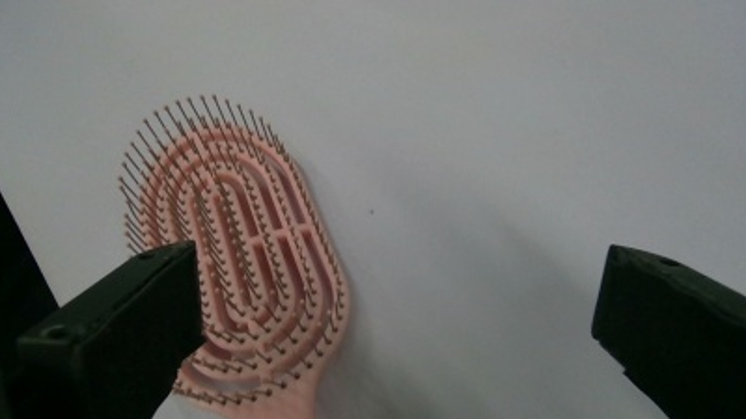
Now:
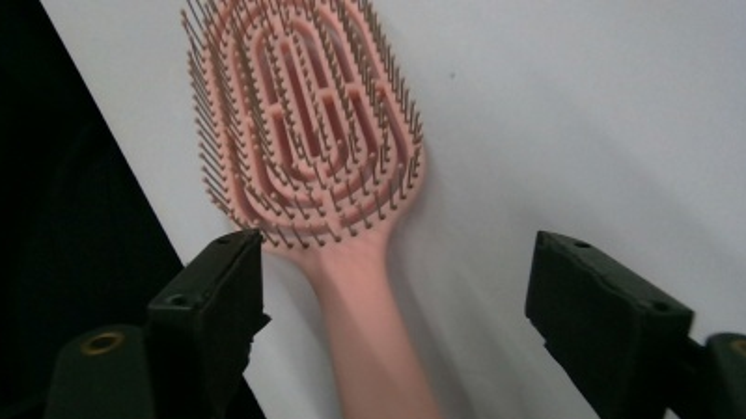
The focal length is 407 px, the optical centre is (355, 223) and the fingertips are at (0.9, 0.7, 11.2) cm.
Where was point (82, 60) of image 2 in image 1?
[21, 212]
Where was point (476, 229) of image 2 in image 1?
[403, 361]
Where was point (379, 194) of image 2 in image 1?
[307, 341]
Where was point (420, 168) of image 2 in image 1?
[344, 309]
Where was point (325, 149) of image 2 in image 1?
[255, 298]
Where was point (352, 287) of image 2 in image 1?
out of view
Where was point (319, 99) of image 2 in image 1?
[250, 248]
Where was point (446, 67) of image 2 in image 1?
[366, 205]
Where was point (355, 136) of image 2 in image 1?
[282, 283]
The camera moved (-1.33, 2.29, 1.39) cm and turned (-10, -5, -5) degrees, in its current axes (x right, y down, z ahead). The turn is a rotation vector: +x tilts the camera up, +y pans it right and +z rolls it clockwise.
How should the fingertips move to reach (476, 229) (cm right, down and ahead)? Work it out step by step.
Match in image 1: (403, 361)
Lens distortion: small
Without the rotation = (403, 361) rotated by (10, 5, 5) degrees = (428, 292)
Disparity in y = 292 - 229 = 63 px
Pixels from centre = 292 - 223 = 69 px
Depth = (focal length · move down - pixels from centre · move ahead) / disparity = (407 · 2.29 - 69 · 1.39) / 63 = (932.03 - 95.91) / 63 = 836.12 / 63 = 13.3 cm
Right of the camera = (x - centre x) · depth / focal length = (476 - 355) · 13.3 / 407 = 4.0 cm
Down from the camera = (y - centre y) · depth / focal length = (229 - 223) · 13.3 / 407 = 0.2 cm
Offset = (right, down, depth) - fingertips = (4.0, 0.2, 13.3) - (0.9, 0.7, 11.2) = (3.1, -0.5, 2.1) cm
Between the fingers? no
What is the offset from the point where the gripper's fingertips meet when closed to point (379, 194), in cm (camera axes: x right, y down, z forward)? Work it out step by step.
Match in image 1: (307, 341)
Lens distortion: small
Without the rotation = (307, 341) rotated by (10, 5, 5) degrees = (337, 264)
Disparity in y = 264 - 194 = 70 px
Pixels from centre = 264 - 223 = 41 px
Depth = (focal length · move down - pixels from centre · move ahead) / disparity = (407 · 2.29 - 41 · 1.39) / 70 = (932.03 - 56.99) / 70 = 875.04 / 70 = 12.5 cm
Right of the camera = (x - centre x) · depth / focal length = (379 - 355) · 12.5 / 407 = 0.7 cm
Down from the camera = (y - centre y) · depth / focal length = (194 - 223) · 12.5 / 407 = -0.9 cm
Offset = (right, down, depth) - fingertips = (0.7, -0.9, 12.5) - (0.9, 0.7, 11.2) = (-0.2, -1.6, 1.3) cm
Between the fingers? no
